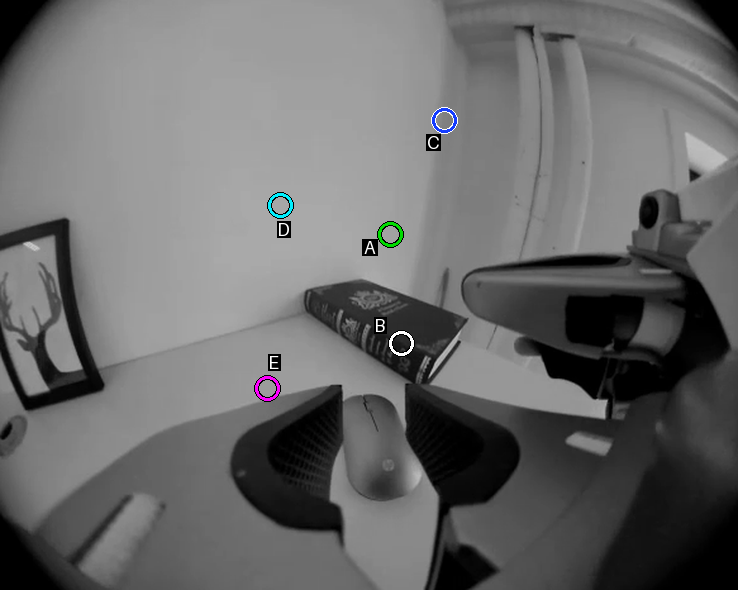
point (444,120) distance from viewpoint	0.538 meters
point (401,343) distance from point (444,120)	0.819 meters
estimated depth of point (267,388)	0.200 meters
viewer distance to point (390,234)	0.523 meters
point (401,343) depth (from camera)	0.238 meters
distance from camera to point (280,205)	0.278 meters
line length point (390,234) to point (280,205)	0.321 meters
